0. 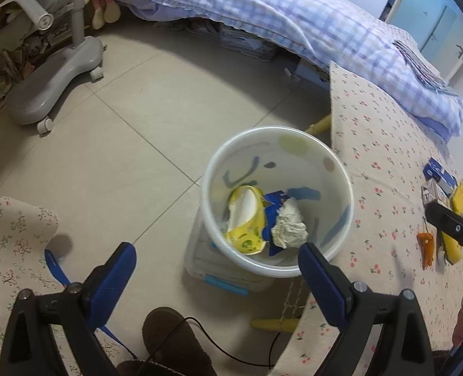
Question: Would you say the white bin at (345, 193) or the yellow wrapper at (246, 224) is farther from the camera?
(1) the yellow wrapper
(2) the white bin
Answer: 1

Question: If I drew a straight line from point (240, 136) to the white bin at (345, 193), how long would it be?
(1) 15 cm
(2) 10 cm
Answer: 1

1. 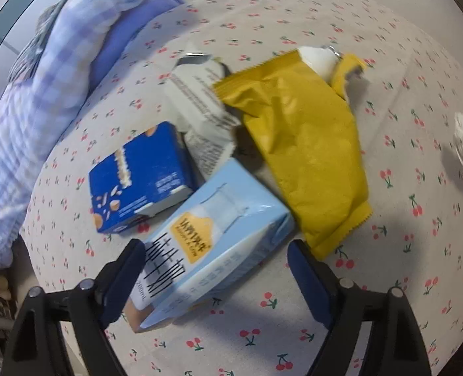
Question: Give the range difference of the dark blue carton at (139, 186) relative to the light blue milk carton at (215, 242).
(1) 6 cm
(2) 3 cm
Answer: 2

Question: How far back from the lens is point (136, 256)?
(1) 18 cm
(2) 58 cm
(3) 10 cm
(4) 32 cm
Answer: 3

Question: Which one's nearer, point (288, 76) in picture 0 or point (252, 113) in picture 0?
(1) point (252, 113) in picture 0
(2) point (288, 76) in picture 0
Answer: 1

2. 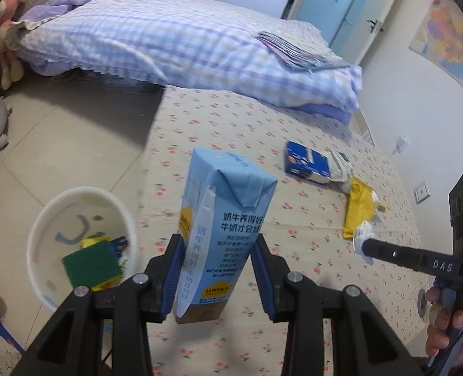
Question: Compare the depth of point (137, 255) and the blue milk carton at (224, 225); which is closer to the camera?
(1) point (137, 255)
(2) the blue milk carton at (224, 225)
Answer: 2

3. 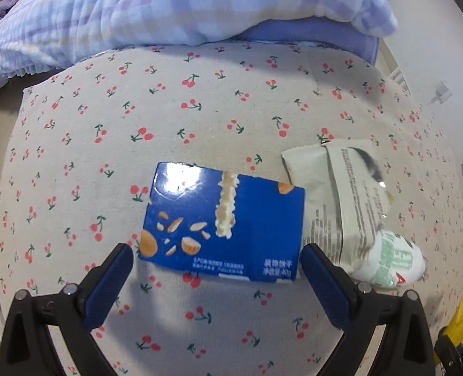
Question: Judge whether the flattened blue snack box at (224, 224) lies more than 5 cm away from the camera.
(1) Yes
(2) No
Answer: 1

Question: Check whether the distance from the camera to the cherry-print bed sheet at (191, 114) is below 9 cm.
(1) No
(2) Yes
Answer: 1

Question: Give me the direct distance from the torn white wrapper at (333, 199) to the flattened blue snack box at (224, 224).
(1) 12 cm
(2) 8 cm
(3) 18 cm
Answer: 2

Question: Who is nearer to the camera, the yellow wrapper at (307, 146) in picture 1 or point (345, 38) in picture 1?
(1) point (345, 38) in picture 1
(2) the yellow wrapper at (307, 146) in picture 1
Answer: 2

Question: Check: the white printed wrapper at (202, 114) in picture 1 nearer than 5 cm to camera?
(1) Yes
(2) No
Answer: 2

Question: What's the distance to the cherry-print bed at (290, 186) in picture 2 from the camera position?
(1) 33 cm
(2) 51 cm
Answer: 1

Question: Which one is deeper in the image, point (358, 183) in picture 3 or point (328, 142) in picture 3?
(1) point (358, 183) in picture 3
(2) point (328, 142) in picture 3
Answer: 2

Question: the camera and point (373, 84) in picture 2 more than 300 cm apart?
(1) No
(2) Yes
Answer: 1

